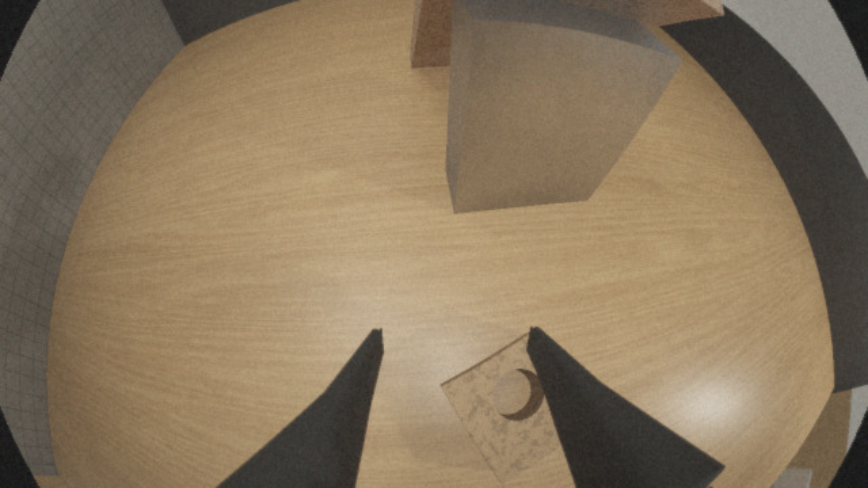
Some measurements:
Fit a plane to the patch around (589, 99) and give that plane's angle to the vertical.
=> 0 degrees
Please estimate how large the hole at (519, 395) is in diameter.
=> 3 cm
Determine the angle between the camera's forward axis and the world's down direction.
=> 24 degrees
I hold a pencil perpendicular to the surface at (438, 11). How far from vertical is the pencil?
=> 41 degrees
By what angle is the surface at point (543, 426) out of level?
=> 0 degrees
